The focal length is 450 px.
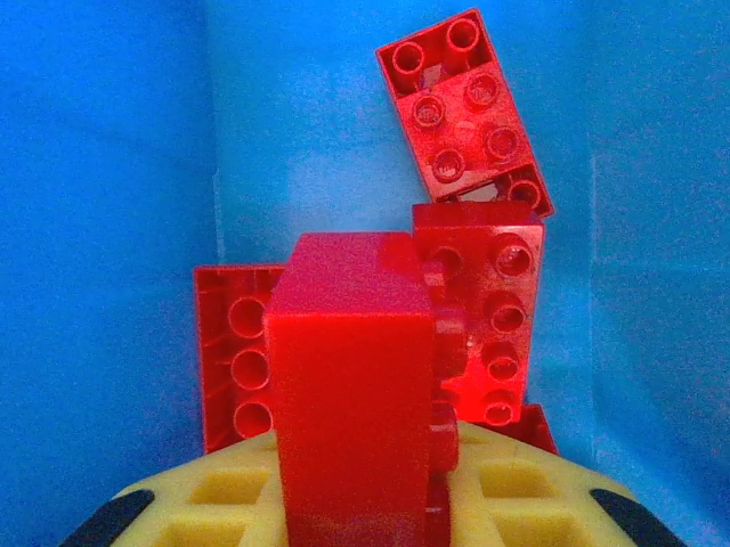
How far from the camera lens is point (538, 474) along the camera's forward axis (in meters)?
0.07

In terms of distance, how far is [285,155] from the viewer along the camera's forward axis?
0.500 ft

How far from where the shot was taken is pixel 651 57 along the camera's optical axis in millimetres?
107

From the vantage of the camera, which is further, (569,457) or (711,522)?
(569,457)

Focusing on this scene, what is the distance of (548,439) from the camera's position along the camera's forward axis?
0.13 metres

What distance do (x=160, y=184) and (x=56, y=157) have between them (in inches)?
1.40

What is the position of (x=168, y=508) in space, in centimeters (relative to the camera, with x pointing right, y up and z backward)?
(-2.7, -3.2, -5.9)

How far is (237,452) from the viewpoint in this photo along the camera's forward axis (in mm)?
75

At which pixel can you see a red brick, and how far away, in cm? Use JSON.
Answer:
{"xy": [348, 388], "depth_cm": 5.3}

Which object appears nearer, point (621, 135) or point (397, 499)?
point (397, 499)

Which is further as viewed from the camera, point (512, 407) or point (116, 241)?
point (512, 407)

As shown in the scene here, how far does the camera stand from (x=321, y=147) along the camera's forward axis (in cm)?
15.1

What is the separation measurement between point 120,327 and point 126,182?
3.5 cm

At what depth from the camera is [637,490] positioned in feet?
0.41

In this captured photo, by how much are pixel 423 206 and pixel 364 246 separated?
0.06 meters

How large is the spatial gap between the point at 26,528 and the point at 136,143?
0.08 meters

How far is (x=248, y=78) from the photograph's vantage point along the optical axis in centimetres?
15.2

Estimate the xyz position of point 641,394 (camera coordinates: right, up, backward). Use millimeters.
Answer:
(74, -33, -119)
